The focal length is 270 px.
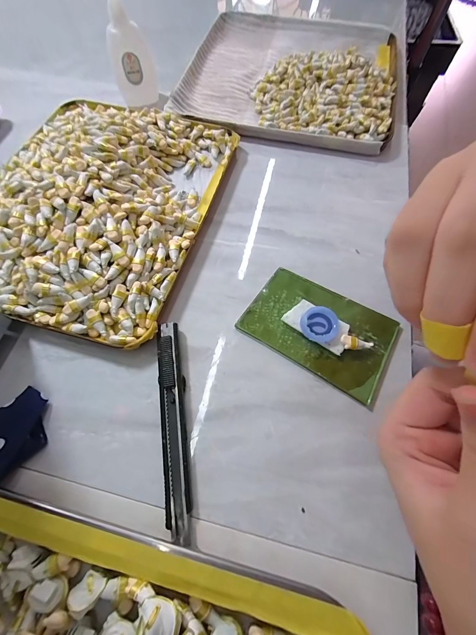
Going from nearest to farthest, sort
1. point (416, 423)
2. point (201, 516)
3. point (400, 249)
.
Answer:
point (400, 249)
point (416, 423)
point (201, 516)

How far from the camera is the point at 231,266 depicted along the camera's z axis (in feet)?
0.76

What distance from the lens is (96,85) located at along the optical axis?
33.5 centimetres

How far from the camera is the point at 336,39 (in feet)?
1.22

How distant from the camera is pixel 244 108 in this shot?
31.1 cm

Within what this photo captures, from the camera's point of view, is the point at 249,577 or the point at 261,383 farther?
the point at 261,383

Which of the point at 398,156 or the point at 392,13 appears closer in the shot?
the point at 398,156

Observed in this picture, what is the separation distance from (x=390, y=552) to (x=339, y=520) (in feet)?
0.10

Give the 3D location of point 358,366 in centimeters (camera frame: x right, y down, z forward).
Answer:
(8.5, 3.5, 19.5)

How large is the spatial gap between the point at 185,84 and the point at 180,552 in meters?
0.42

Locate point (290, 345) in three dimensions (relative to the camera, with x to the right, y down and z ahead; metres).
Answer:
(0.038, 0.020, 0.198)

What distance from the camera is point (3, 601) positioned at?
5.35 inches

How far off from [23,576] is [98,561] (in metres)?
0.04

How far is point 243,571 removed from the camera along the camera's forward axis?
13.6cm

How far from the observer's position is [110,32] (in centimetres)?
26.3

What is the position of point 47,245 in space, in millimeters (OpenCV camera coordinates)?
(-140, -53, 203)

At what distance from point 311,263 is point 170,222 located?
0.12 meters

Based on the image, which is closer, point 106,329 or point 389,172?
point 106,329

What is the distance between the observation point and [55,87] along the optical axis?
12.94 inches

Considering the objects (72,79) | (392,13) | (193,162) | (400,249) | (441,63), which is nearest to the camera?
(400,249)

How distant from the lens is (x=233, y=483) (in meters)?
0.17

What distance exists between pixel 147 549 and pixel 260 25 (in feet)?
1.89

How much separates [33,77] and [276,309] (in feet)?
1.39
